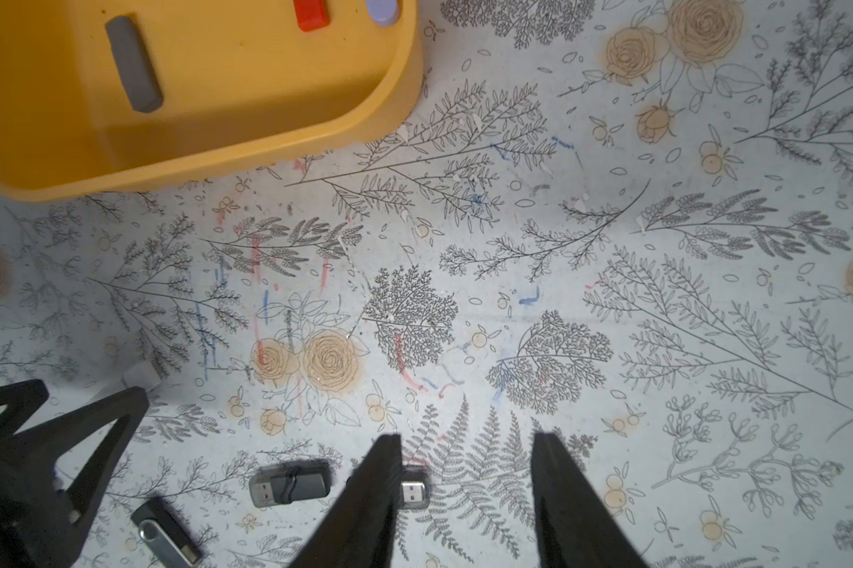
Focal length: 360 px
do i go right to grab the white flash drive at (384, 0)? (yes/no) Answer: No.
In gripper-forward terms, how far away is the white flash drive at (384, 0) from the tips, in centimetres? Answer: 17.9 cm in the pointing direction.
